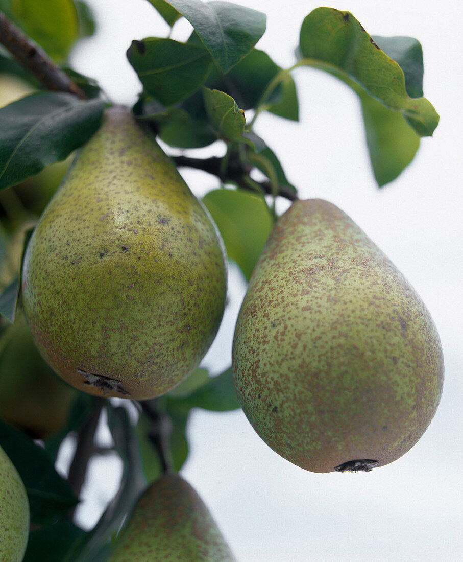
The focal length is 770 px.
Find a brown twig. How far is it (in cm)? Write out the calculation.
Position in the image: (233, 173)
Endpoints: (172, 157), (297, 195)
Apparent size = sqrt((297 - 172)^2 + (195 - 157)^2) = 131 px
Real size: about 4.8 cm
Depth = focal length * real size / apparent size = 770 * 4.8 / 131 = 28.2 cm
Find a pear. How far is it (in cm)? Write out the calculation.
Position in the image: (124, 270)
Endpoints: (120, 106), (124, 396)
Apparent size = sqrt((124 - 120)^2 + (396 - 106)^2) = 290 px
Real size: about 8.6 cm
Depth = focal length * real size / apparent size = 770 * 8.6 / 290 = 22.8 cm
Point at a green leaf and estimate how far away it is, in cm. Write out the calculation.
Position in the image: (361, 65)
Endpoints: (306, 17), (435, 126)
Apparent size = sqrt((435 - 306)^2 + (126 - 17)^2) = 169 px
Real size: about 5.4 cm
Depth = focal length * real size / apparent size = 770 * 5.4 / 169 = 24.6 cm
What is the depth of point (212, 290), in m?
0.238
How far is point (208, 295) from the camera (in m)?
0.236
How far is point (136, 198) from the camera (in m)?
0.234
